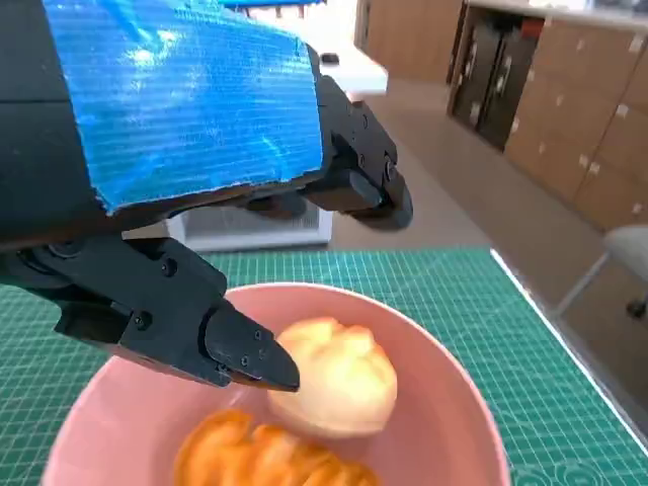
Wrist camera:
[request] camera to point (x=492, y=128) longer than camera to the orange croissant at (x=254, y=459)? Format: JSON
[reply] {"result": true}
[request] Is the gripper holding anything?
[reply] No, its black fingers are open with nothing clasped between them.
[request] Camera-to-point (x=488, y=115) range? Answer in inches. Format: JSON
[reply] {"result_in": 104.6}
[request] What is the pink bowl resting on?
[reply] The pink bowl is resting on a green mat marked with a grid.
[request] Next: point (x=268, y=443) or point (x=476, y=379), which is closer to the camera? Format: JSON
[reply] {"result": "point (x=268, y=443)"}
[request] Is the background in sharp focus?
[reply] No, the cabinets and floor in the background look blurry.
